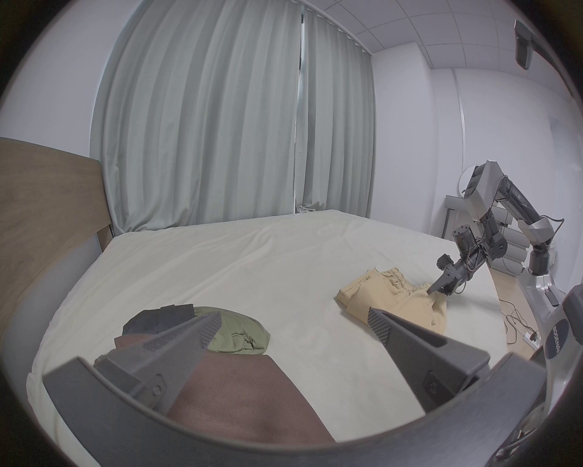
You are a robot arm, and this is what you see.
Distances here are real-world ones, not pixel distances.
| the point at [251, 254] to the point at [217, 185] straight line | 71.4cm |
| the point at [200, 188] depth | 99.4cm |
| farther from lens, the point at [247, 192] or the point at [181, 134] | the point at [247, 192] |
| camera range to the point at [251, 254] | 58.8cm |
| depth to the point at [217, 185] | 103.0cm |
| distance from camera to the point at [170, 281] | 37.0cm |
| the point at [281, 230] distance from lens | 91.5cm |
